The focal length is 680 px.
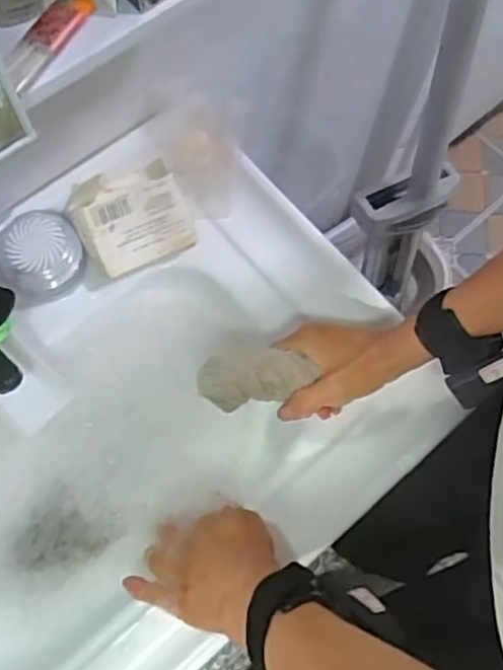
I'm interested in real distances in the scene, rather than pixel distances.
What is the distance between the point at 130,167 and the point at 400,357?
30.9 cm

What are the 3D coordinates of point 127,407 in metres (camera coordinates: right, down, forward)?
(-0.116, 0.067, 0.640)

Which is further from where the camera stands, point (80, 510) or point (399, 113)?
point (399, 113)

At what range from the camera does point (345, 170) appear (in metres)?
1.30

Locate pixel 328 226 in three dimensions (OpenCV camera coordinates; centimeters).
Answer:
(15.5, -22.1, 135.1)

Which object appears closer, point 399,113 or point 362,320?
point 362,320

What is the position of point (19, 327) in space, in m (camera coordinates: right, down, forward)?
(-0.213, -0.008, 0.623)

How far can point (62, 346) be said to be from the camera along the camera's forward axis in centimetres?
63.4

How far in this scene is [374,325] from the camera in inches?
24.25

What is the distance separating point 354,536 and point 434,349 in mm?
164

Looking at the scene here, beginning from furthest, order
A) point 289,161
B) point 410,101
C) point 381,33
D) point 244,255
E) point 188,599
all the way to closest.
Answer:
point 289,161 > point 410,101 > point 381,33 > point 244,255 > point 188,599

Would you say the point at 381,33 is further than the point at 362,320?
Yes

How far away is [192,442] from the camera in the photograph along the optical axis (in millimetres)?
634

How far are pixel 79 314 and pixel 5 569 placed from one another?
0.23m

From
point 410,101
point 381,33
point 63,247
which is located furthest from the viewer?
point 410,101

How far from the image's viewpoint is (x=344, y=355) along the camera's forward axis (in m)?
0.54

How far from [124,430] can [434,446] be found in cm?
27.9

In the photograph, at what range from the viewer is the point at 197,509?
1.901ft

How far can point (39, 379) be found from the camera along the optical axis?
597mm

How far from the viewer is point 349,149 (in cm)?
127.4

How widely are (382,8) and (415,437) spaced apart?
576mm

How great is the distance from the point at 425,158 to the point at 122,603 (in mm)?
625

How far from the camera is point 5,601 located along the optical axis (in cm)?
59.8
